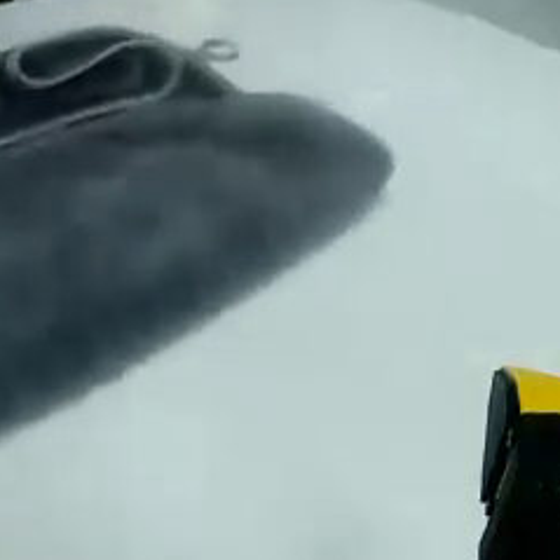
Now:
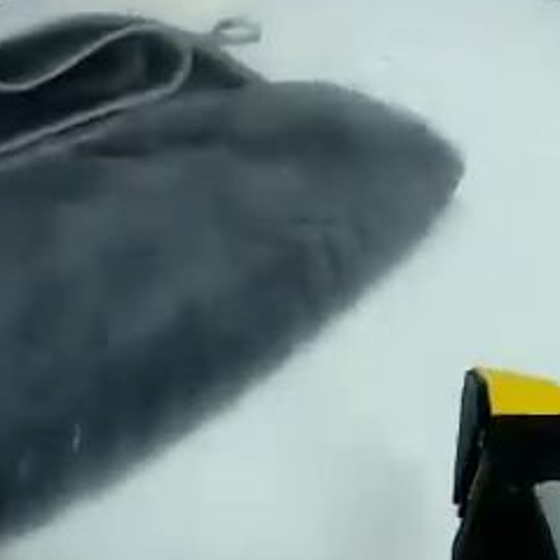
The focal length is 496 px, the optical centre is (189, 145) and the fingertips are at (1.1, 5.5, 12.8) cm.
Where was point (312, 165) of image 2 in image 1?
[274, 159]
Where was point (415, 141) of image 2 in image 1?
[356, 144]
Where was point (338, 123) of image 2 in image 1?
[297, 127]
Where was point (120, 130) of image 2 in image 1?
[122, 124]
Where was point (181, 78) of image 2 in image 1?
[171, 86]
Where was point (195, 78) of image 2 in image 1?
[183, 87]
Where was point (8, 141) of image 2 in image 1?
[32, 127]
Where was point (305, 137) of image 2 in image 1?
[271, 137]
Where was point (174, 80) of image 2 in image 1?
[165, 88]
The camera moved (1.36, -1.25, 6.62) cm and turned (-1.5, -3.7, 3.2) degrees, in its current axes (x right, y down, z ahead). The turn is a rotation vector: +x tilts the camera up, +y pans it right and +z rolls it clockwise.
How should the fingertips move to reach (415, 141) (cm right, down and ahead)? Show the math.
Same point in image 1: (356, 144)
Lens distortion: too large to triangulate
Depth by eye ≈ 24.1 cm
Right of the camera ≈ 11.9 cm
Down from the camera ≈ -0.2 cm
Offset = (right, down, depth) − fingertips = (11.9, -0.2, 24.1) − (1.1, 5.5, 12.8) = (10.8, -5.7, 11.3) cm
Between the fingers? no
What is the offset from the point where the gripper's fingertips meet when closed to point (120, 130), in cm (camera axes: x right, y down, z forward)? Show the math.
Same point in image 1: (122, 124)
Lens distortion: small
Without the rotation = (122, 124) rotated by (1.5, 3.7, -3.2) degrees = (153, 114)
Shift in x = 153 − 120 = 33 px
Pixels from centre = 153 − 189 = -36 px
Depth = (focal length × move right − pixels from centre × move ahead) / shift = (496 × 1.36 − (-36) × 6.62) / 33 = (674.56 − (-238.32)) / 33 = 912.88 / 33 = 27.7 cm
Right of the camera = (x − centre x) × depth / focal length = (120 − 189) × 27.7 / 496 = -3.9 cm
Down from the camera = (y − centre y) × depth / focal length = (130 − 145) × 27.7 / 496 = -0.8 cm
Offset = (right, down, depth) − fingertips = (-3.9, -0.8, 27.7) − (1.1, 5.5, 12.8) = (-5.0, -6.3, 14.9) cm
Between the fingers? no
